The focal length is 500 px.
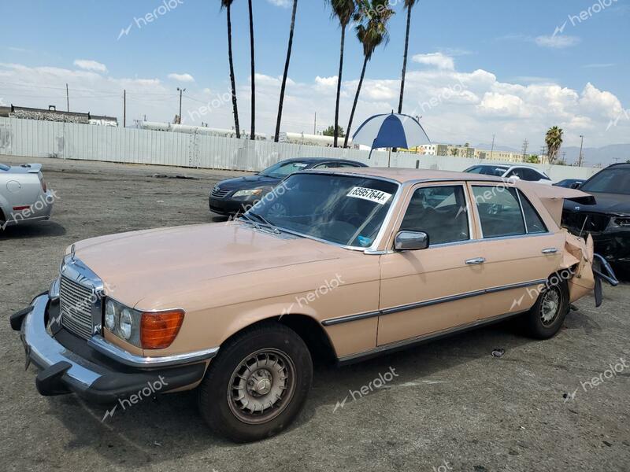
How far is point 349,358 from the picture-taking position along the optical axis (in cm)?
336

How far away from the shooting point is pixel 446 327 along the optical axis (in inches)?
155

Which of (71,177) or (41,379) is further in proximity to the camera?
(71,177)

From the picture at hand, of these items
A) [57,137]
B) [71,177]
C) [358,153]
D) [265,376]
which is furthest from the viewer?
[358,153]

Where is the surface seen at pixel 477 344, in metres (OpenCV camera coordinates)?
(1.54, 1.03, 4.76)

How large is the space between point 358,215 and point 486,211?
1.29m

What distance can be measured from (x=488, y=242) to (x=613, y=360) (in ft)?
5.58

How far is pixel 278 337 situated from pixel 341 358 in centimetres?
59

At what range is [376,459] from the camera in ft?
9.44

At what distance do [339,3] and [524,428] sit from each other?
35374 millimetres

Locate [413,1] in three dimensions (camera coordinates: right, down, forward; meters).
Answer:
(6.39, -15.28, 32.88)

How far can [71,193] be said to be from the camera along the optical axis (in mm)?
13383

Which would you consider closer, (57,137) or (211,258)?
(211,258)

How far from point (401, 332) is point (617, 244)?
4.92m

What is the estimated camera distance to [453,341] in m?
4.81

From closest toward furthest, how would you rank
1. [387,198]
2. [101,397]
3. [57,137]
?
[101,397], [387,198], [57,137]

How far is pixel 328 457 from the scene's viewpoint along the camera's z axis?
2.87m

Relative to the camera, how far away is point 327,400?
354 cm

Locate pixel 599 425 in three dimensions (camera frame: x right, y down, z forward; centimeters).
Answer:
(192, 128, 340)

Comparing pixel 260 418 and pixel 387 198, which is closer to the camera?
pixel 260 418

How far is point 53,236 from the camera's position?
8180 millimetres

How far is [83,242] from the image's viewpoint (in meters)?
3.67

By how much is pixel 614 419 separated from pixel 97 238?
12.8 feet
